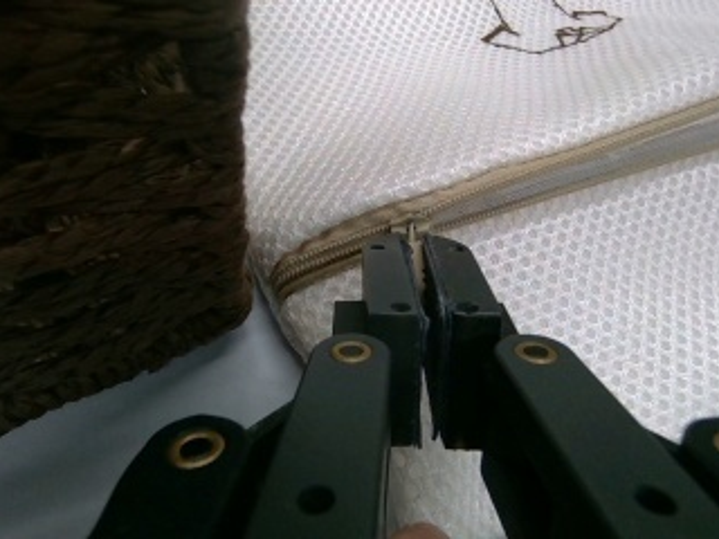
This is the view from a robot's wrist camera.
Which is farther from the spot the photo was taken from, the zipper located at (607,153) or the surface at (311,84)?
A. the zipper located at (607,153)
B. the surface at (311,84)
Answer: B
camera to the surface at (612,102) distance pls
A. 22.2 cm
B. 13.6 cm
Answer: B
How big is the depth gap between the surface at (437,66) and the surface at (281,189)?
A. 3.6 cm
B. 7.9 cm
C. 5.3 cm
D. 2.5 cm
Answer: C
